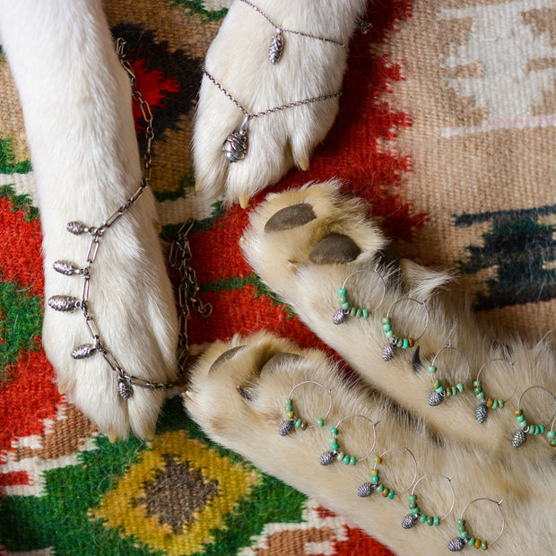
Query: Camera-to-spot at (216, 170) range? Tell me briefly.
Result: 54 centimetres from the camera.
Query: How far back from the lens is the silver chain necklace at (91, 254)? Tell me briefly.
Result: I'd estimate 51 centimetres.
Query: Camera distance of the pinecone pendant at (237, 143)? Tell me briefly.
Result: I'd say 53 centimetres.
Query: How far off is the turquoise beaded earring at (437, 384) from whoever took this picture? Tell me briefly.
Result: Its depth is about 51 centimetres.
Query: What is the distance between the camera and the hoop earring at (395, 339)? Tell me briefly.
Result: It's about 52 centimetres away.
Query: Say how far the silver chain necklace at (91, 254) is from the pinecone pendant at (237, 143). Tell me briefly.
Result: roughly 10 centimetres
